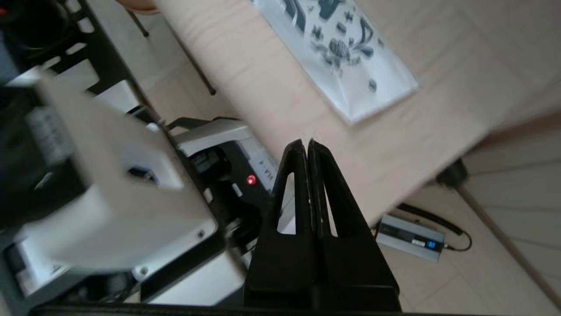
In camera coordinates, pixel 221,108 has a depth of 118.5 cm.
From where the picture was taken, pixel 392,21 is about 31.4 cm away.
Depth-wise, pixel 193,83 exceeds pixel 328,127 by 91.1 cm.
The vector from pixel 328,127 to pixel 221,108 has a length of 95.1 cm.
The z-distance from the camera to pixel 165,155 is 39.8 cm.
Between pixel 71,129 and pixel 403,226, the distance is 106.4 cm.
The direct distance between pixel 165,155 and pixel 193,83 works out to 89.9 cm.
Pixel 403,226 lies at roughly 103.4 cm from the camera.
